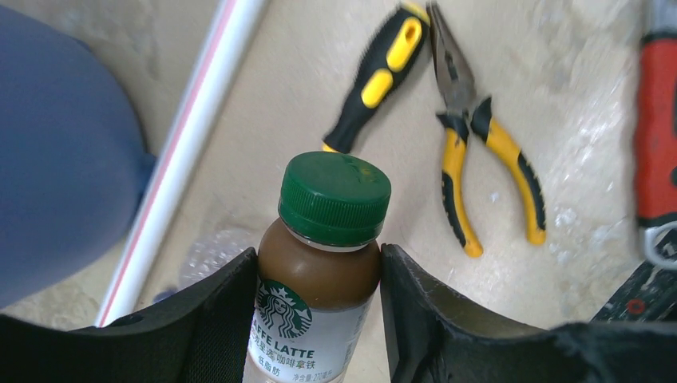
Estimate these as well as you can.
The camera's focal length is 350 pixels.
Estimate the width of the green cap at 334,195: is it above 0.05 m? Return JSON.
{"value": false}
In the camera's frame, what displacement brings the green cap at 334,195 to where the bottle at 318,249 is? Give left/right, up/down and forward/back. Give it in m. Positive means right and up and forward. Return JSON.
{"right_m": -0.006, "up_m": -0.018, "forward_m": 0.009}
